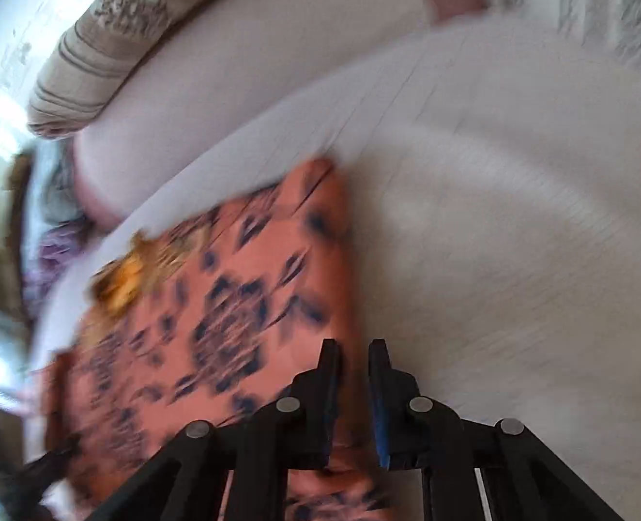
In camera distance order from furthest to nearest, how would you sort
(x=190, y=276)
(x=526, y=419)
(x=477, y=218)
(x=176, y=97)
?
(x=176, y=97), (x=190, y=276), (x=477, y=218), (x=526, y=419)

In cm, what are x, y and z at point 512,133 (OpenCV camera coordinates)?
(13.0, -8.8, 16.0)

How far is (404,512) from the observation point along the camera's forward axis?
9.9 cm

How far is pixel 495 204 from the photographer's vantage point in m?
0.15

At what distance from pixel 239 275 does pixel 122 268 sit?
0.22 m

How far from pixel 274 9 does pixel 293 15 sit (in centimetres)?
2.5

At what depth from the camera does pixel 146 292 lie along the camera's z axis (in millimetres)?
262

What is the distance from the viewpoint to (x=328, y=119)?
0.28 m

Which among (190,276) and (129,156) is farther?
(129,156)

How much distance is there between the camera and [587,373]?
8.5cm

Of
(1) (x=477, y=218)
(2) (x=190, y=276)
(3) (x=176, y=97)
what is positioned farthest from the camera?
(3) (x=176, y=97)

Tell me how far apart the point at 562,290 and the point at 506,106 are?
14.9cm

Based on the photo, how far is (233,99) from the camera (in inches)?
13.64

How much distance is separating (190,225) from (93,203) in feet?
1.31

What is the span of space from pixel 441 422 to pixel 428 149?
0.18m

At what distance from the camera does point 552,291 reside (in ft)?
0.37

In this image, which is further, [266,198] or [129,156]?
[129,156]

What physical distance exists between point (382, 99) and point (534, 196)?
176 millimetres

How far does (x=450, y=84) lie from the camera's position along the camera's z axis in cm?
21.5

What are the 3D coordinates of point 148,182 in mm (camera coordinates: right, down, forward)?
(-298, -132, 440)

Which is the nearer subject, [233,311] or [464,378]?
[464,378]

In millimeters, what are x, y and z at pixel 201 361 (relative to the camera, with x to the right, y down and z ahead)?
(-81, 67, 183)

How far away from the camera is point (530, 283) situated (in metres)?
0.12
